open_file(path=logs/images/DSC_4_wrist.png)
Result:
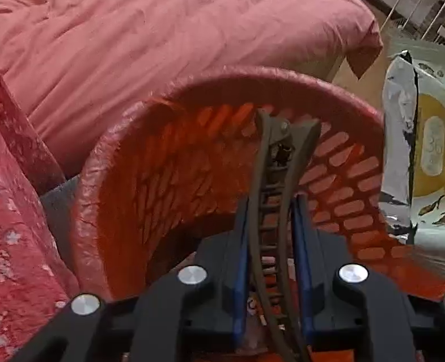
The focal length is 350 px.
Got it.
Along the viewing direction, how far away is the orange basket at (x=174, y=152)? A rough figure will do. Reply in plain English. 0.29 metres.
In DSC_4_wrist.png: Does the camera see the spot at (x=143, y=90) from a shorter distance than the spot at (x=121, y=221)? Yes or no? no
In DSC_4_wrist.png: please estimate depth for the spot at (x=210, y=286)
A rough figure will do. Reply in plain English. 0.08 metres.
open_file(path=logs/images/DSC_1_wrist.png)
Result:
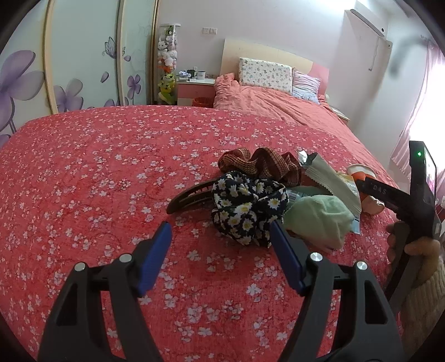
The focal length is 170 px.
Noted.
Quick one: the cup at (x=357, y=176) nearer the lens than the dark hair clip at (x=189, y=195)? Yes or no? no
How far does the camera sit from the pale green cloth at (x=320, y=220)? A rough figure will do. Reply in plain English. Approximately 0.14 metres.
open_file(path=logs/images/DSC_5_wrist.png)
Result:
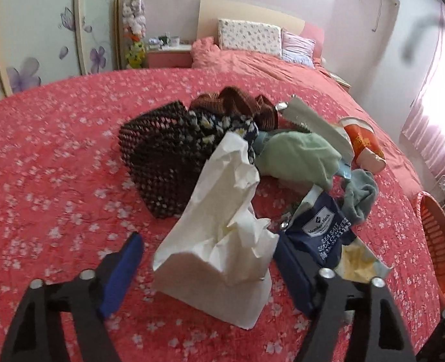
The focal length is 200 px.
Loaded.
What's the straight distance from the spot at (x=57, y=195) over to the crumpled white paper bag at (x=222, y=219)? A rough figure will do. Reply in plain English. About 0.16 metres apart.
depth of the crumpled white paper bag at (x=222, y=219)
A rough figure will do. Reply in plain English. Its depth is about 0.09 metres.
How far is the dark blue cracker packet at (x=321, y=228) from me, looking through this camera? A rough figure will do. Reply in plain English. The depth is 0.13 metres.
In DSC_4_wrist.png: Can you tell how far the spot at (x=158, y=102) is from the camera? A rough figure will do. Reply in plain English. Close to 0.23 metres.
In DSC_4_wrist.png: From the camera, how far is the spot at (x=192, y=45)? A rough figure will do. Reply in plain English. About 0.63 metres.
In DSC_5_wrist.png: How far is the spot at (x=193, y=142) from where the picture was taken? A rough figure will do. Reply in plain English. It's about 0.15 metres away.
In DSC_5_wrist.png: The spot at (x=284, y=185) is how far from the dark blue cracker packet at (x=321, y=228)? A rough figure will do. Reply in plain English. About 0.06 metres apart.
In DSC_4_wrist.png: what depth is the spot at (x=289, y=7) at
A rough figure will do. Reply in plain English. 0.80 metres, roughly.
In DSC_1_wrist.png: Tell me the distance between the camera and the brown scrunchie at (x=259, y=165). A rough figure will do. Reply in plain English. Roughly 0.16 metres.
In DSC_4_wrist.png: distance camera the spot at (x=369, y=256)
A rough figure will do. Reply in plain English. 0.32 metres or so.
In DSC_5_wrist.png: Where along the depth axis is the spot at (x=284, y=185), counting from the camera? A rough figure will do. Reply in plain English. Roughly 0.19 metres from the viewpoint.
